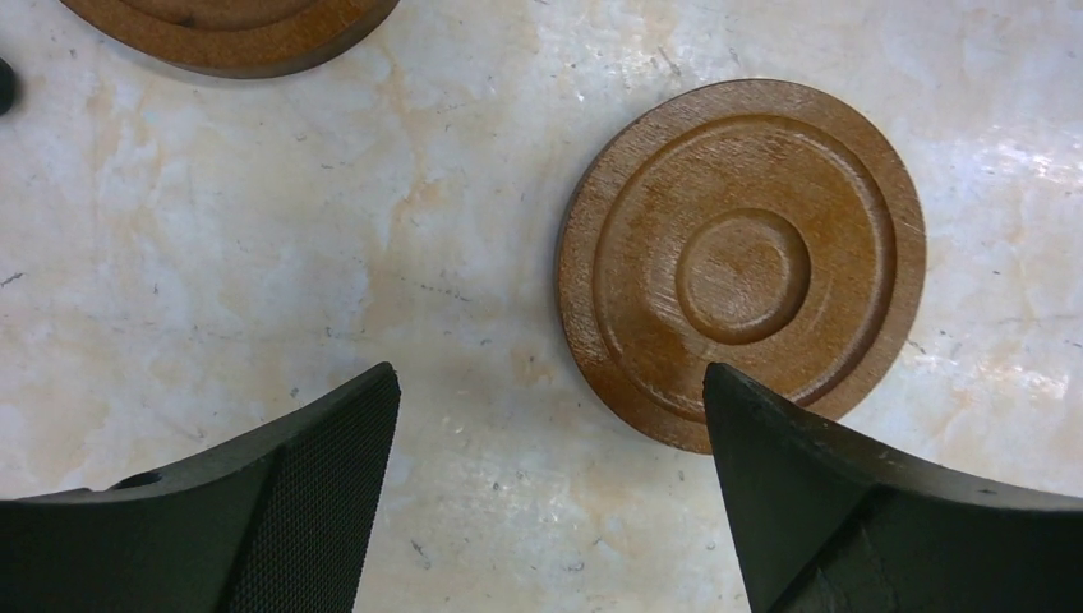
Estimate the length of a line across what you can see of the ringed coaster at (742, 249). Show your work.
Physical size ≈ 10.8 cm
Edge pixels: (559, 307), (920, 213)
Size in the image = sqrt((920 - 559)^2 + (307 - 213)^2) = 373 px
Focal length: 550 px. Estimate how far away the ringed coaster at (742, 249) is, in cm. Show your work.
Distance from the camera = focal length * physical size / size in the image = 550 * 10.8 / 373 = 15.9 cm
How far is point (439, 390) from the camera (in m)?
0.171
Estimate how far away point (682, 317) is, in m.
0.163
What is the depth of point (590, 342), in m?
0.160
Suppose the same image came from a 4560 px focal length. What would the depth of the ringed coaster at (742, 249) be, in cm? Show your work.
Distance from the camera = focal length * physical size / size in the image = 4560 * 10.8 / 373 = 132.0 cm
